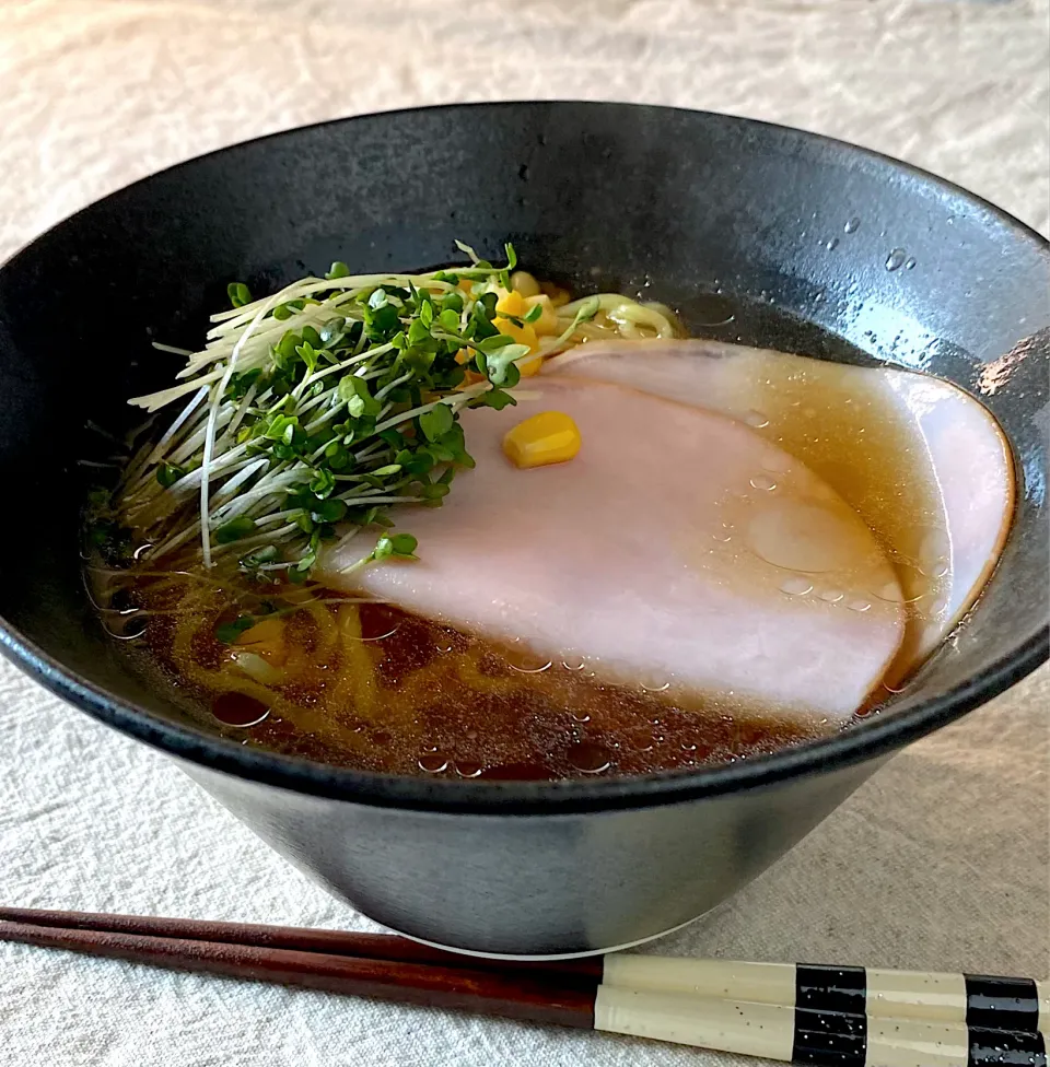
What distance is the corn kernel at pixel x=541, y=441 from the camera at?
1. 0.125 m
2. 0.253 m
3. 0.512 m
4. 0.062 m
2. 0.253 m
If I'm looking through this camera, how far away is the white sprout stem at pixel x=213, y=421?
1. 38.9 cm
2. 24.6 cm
2. 24.6 cm
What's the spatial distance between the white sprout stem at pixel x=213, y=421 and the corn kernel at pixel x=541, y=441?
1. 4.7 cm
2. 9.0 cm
1. 4.7 cm
